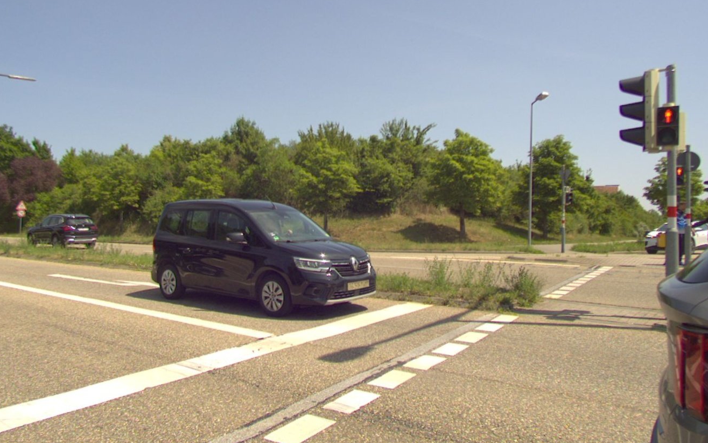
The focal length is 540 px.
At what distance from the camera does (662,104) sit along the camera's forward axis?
26.5 ft

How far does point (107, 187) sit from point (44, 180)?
19.0 metres

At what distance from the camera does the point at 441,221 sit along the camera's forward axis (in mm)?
40168

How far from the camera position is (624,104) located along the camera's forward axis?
8256 mm

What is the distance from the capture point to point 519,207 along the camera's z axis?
44.1 meters

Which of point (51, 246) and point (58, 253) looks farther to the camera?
point (51, 246)

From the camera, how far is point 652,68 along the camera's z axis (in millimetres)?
8126

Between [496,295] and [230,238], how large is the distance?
4451mm

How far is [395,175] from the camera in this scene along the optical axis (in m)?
39.9

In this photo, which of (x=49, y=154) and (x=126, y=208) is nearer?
(x=126, y=208)

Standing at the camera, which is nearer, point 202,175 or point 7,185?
point 202,175

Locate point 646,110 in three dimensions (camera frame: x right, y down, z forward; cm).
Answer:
(415, -154, 801)

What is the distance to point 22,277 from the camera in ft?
44.1

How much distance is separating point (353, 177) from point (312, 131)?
5.52 metres

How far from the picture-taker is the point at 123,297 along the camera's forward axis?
32.9ft

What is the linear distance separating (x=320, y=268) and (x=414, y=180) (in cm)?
3531

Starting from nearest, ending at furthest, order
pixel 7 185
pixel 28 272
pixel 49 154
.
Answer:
pixel 28 272
pixel 7 185
pixel 49 154

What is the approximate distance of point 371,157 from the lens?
43.4 meters

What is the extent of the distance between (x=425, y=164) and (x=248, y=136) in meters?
16.8

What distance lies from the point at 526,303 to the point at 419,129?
128 feet

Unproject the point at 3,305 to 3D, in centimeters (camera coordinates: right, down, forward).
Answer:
(-598, 140, 873)

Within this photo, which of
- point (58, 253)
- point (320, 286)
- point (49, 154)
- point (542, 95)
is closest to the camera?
point (320, 286)

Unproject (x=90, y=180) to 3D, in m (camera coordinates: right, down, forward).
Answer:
(-24.38, -3.69, 47.76)
